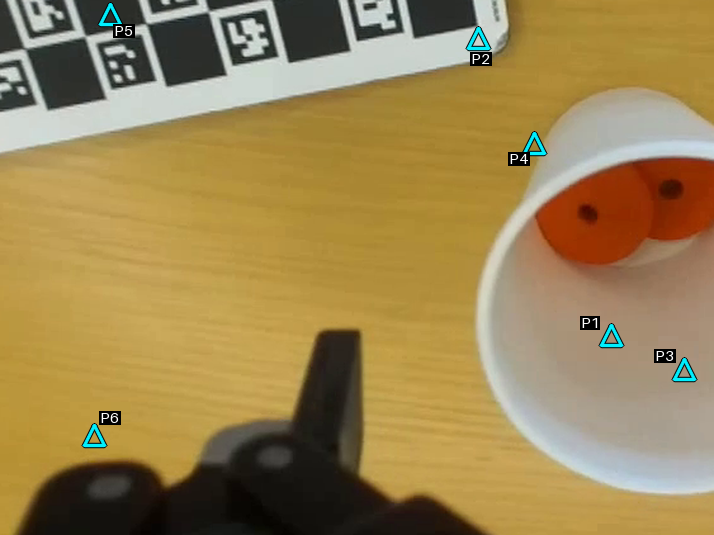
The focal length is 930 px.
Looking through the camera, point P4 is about 0.300 m away.
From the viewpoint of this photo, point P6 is 0.379 m away.
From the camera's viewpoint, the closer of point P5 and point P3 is point P3.
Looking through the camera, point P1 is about 0.266 m away.
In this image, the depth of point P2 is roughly 0.280 m.
